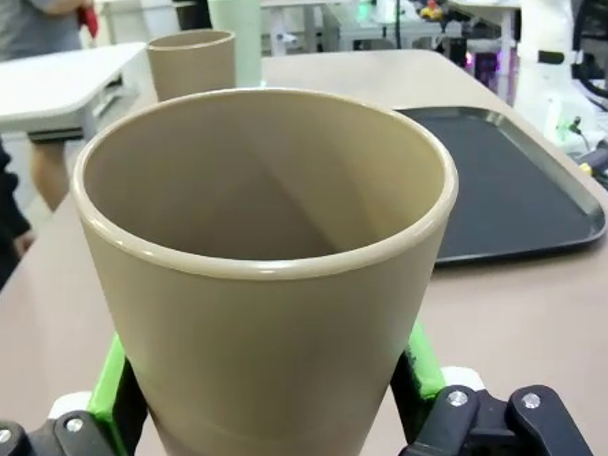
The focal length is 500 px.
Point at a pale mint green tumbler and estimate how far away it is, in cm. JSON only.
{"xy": [234, 11], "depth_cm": 74.5}
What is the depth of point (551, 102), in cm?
86.8
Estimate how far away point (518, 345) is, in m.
0.273
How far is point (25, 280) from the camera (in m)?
0.386
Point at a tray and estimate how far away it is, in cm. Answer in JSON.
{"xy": [521, 207], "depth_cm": 41.6}
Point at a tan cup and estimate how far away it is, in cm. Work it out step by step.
Pixel: (189, 62)
Edge pixels: (151, 70), (235, 55)
Size in the image = √((235 − 151)² + (70 − 55)²) = 85 px
Physical size ≈ 7.8 cm
Distance from the camera = focal length × physical size ÷ size in the image = 500 × 7.8 ÷ 85 = 45.9 cm
